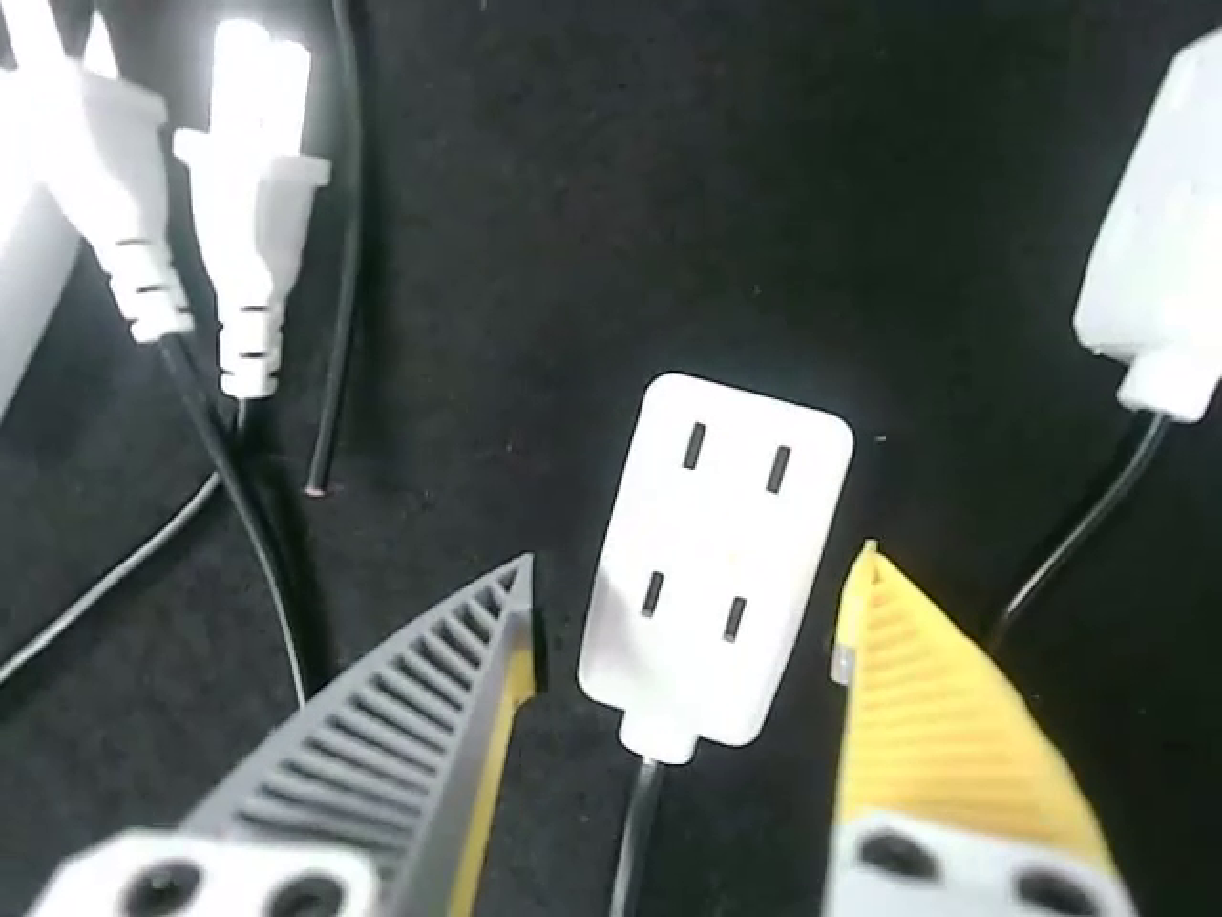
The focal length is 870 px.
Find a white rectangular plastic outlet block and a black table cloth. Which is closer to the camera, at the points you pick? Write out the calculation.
White rectangular plastic outlet block: pixel (711, 558), depth ≈ 11.9 cm
Black table cloth: pixel (575, 191), depth ≈ 14.0 cm
Depths: 11.9 < 14.0
Closer: white rectangular plastic outlet block
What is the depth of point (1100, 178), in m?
0.14
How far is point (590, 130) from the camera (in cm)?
13.9
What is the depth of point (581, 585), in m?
0.14
